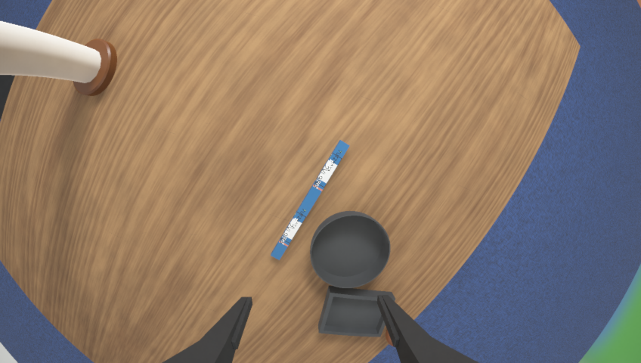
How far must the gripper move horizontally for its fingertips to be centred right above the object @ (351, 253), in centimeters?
8.6 centimetres
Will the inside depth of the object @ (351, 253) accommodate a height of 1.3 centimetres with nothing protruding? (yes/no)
yes
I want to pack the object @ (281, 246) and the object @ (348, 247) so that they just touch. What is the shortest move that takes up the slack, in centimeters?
2.0 centimetres
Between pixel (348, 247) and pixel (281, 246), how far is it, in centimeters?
9.1 centimetres
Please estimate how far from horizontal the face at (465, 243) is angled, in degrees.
0°
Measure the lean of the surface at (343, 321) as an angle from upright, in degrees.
90°
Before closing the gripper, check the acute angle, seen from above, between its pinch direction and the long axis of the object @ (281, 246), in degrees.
58°
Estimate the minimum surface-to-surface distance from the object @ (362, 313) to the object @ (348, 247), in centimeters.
1.5 centimetres
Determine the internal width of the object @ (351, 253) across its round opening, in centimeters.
10.4 centimetres
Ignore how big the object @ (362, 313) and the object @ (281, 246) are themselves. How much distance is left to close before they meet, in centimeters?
8.4 centimetres
